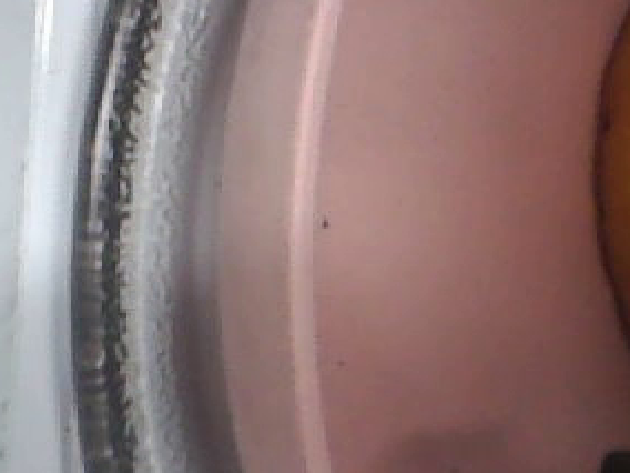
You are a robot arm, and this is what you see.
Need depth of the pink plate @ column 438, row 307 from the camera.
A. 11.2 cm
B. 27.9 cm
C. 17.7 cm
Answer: C.
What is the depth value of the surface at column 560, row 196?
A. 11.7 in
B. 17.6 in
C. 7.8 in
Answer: C.
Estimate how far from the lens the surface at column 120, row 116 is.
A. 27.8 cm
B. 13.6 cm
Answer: B.
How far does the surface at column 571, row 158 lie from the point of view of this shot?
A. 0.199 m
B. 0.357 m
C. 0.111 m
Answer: A.
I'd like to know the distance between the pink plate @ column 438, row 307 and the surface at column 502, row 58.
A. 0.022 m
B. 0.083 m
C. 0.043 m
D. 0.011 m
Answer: C.
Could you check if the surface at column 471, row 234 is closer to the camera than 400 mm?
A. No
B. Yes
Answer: B.
